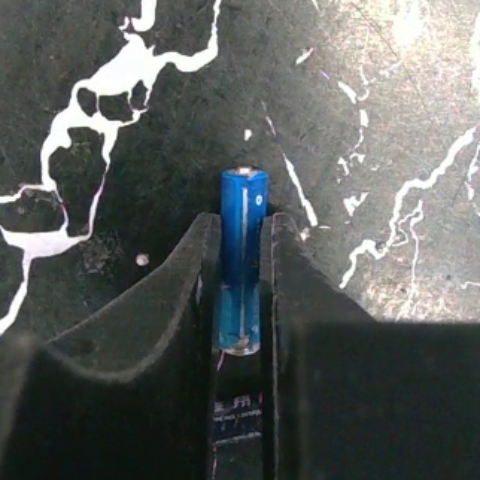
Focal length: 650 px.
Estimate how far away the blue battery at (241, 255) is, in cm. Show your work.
True span ≈ 4.5 cm
Opposite edges: (236, 354), (246, 168)
Span in pixels = √((246 - 236)² + (354 - 168)²) = 186 px
Distance from the camera = focal length × true span / span in pixels = 650 × 4.5 / 186 = 15.7 cm
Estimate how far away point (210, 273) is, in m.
0.118
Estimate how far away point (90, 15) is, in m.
0.144
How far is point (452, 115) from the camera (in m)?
0.149
